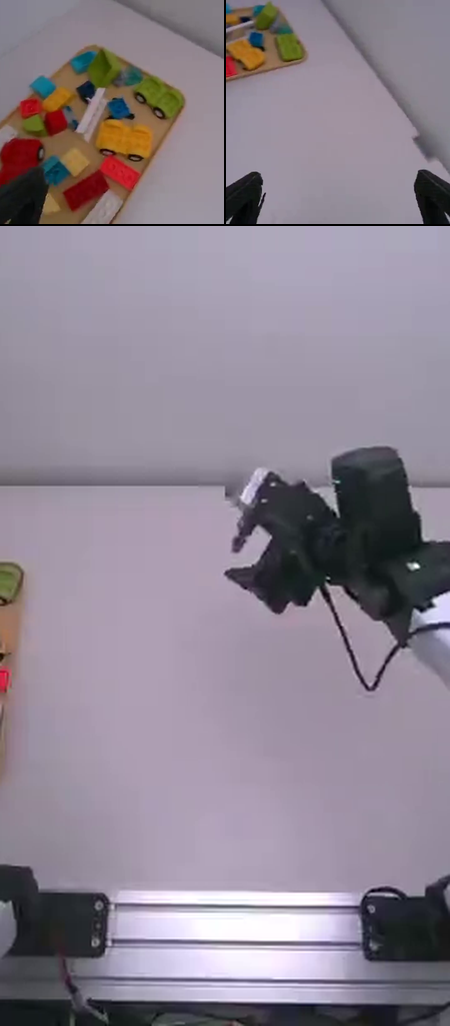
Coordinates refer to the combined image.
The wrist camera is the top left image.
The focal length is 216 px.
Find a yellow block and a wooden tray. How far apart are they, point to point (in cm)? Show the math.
Yellow block: pixel (58, 99), depth: about 41.2 cm
Wooden tray: pixel (69, 141), depth: about 39.0 cm
Offset across the image: about 8.3 cm
Depth offset = 41.2 - 39.0 = 2.2 cm
Straight-line distance = sqrt(offset across the image^2 + depth offset^2) = sqrt(8.3^2 + 2.2^2) = 8.6 cm
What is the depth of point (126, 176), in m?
0.360
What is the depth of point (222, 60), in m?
0.541
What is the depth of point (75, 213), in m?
0.332
